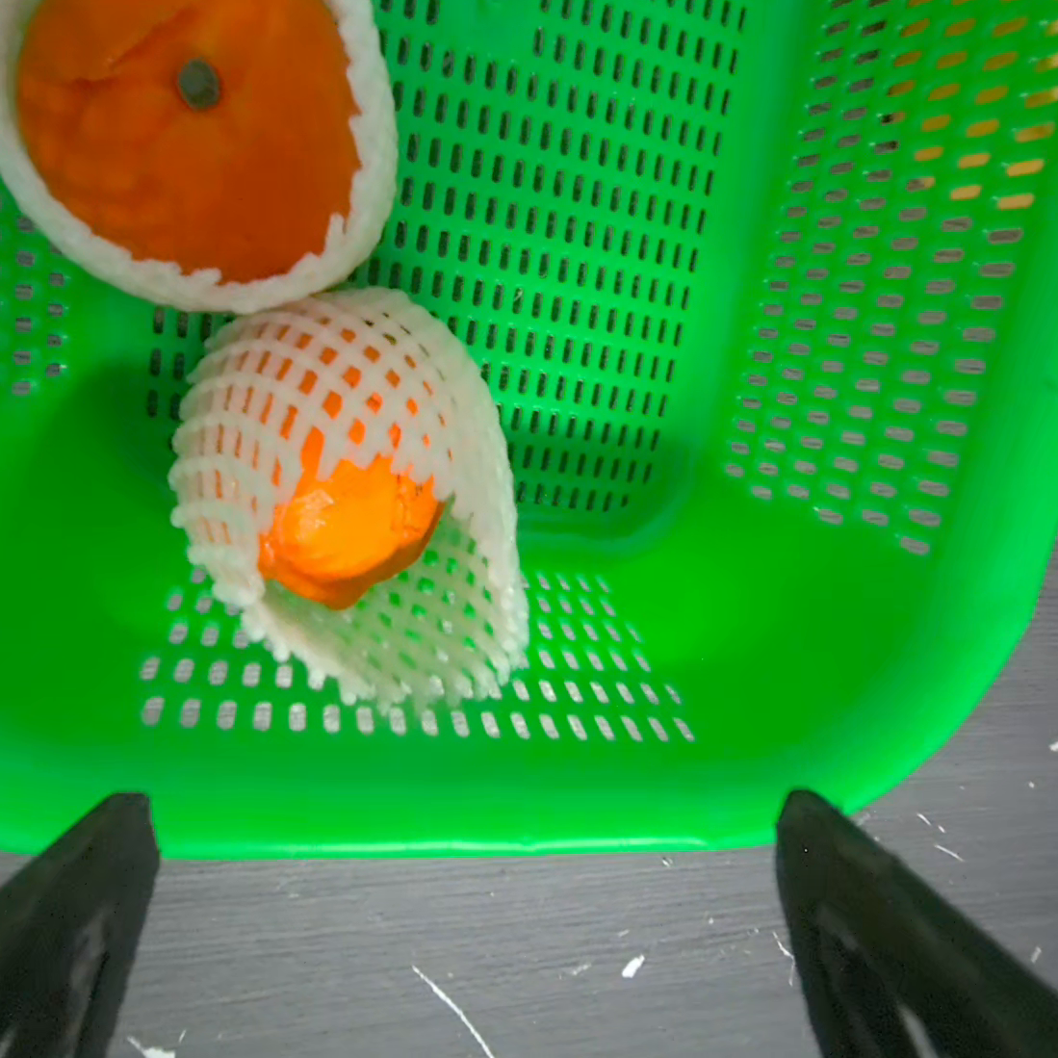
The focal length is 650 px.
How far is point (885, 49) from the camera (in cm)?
17.9
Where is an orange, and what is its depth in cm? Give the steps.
Location: (210, 174)
Edges: (19, 127), (346, 78)
Span in pixels = √((346 − 19)² + (127 − 78)²) = 331 px
Actual span ≈ 6.3 cm
Distance = focal length × actual span / span in pixels = 650 × 6.3 / 331 = 12.4 cm
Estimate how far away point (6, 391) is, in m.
0.151
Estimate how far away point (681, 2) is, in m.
0.198
